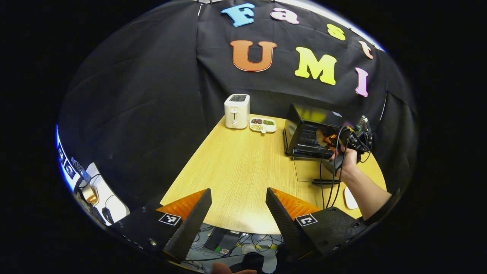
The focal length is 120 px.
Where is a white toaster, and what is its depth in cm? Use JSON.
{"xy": [236, 110], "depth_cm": 55.8}
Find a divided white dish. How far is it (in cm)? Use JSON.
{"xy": [263, 125], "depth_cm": 67.2}
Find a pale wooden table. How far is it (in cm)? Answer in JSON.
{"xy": [236, 171], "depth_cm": 42.0}
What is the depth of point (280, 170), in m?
0.432
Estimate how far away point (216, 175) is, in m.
0.398
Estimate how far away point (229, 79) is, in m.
0.722
